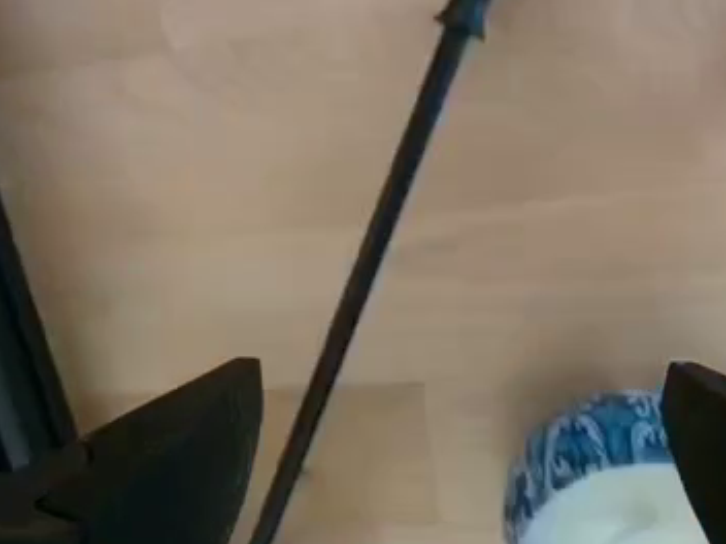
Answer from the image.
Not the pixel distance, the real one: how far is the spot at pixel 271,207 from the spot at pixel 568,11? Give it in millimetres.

~84 millimetres

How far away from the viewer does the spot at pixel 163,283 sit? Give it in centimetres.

Estimated at 18.6 centimetres.

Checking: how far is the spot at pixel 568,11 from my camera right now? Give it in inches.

About 5.7 inches from the camera.

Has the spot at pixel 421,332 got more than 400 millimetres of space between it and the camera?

No.

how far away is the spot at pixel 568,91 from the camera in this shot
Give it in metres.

Estimated at 0.149 metres.

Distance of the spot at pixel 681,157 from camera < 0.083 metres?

No.

